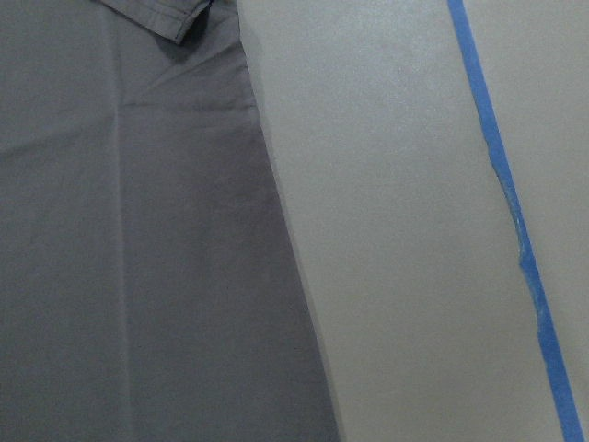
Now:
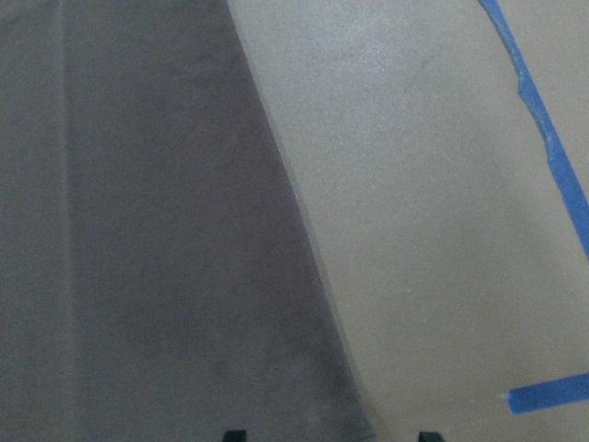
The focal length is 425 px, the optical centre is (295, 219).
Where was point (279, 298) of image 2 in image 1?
[299, 430]
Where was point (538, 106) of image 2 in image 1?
[535, 279]
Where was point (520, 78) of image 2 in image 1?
[521, 250]
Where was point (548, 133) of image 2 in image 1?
[540, 307]
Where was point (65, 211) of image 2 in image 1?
[123, 327]
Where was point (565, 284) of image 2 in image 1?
out of view
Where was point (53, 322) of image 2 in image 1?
[114, 426]
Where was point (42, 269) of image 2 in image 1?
[104, 377]
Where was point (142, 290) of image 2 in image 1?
[186, 407]
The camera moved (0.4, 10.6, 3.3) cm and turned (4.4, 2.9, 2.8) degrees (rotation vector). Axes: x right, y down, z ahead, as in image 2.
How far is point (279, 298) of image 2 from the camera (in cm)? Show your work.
Match in image 1: (299, 430)
Lens distortion: small
Without the rotation = (299, 430) rotated by (-4.4, -2.9, -2.8) degrees = (289, 472)
Disparity in y = 472 - 298 = 174 px
Pixels from centre = 472 - 219 = 253 px
Depth = (focal length * move down - pixels from centre * move ahead) / disparity = (425 * 10.6 - 253 * 3.3) / 174 = (4505 - 834.9) / 174 = 3670.1 / 174 = 21.1 cm
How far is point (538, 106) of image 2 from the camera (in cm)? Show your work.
Match in image 1: (535, 279)
Lens distortion: small
Without the rotation = (535, 279) rotated by (-4.4, -2.9, -2.8) degrees = (514, 299)
Disparity in y = 299 - 106 = 193 px
Pixels from centre = 299 - 219 = 80 px
Depth = (focal length * move down - pixels from centre * move ahead) / disparity = (425 * 10.6 - 80 * 3.3) / 193 = (4505 - 264) / 193 = 4241 / 193 = 22.0 cm
